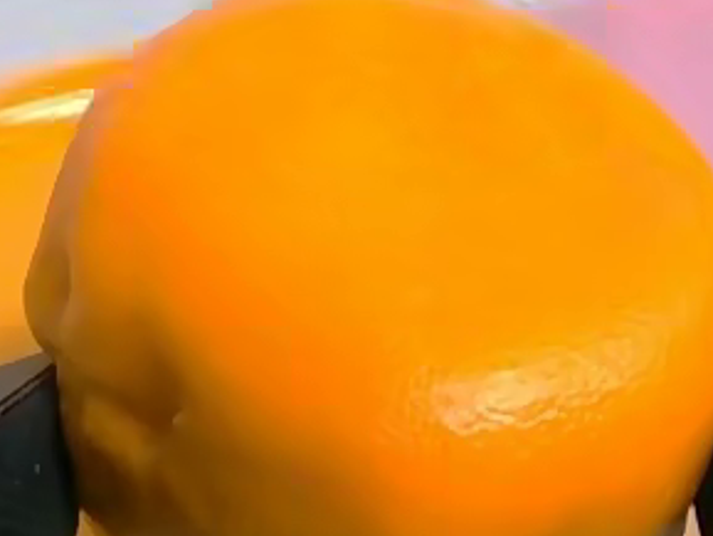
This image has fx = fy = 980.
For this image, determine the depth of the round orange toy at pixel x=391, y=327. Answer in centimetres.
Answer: I'd estimate 7.1 centimetres.
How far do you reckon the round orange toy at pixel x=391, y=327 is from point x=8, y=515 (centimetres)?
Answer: approx 3.3 centimetres
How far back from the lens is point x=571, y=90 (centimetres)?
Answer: That's 9.3 centimetres.
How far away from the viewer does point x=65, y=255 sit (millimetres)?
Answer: Looks like 81 millimetres.
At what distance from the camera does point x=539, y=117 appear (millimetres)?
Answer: Estimated at 88 millimetres.
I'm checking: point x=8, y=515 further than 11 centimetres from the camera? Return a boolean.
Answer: False
